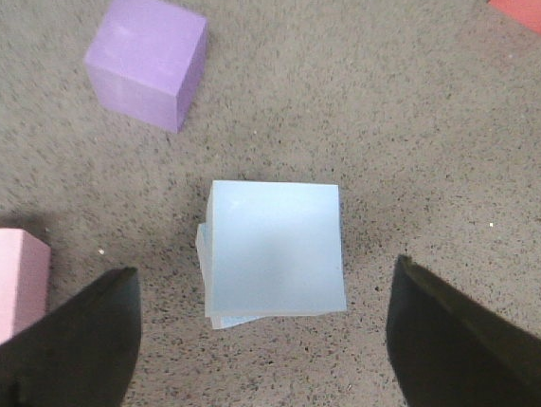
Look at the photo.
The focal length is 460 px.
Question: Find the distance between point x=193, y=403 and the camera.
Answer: 0.297 m

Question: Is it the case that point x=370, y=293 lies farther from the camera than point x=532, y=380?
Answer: yes

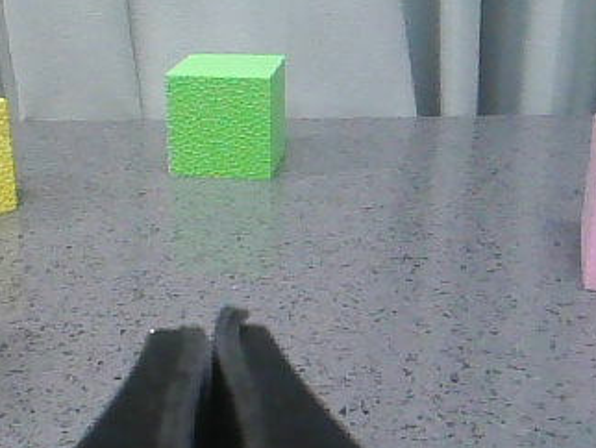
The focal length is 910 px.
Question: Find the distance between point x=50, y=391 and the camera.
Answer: 0.309 m

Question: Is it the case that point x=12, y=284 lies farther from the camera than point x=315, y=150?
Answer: no

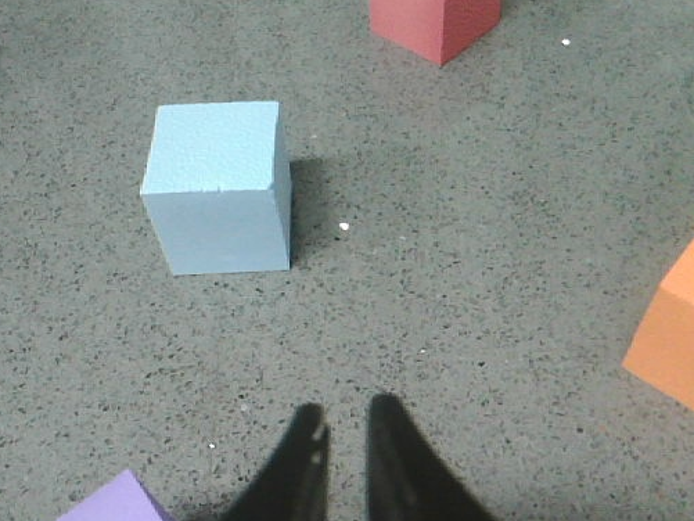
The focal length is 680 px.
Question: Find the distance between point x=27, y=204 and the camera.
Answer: 0.384 m

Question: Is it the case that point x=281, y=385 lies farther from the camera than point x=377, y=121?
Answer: no

